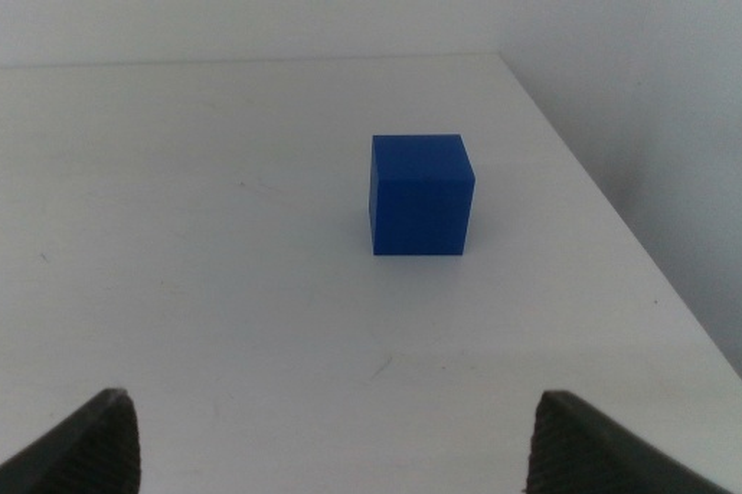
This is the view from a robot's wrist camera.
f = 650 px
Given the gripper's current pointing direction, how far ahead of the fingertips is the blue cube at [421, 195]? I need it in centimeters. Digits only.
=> 23.6
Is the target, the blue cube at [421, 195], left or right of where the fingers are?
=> right
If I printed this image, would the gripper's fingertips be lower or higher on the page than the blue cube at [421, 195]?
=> lower
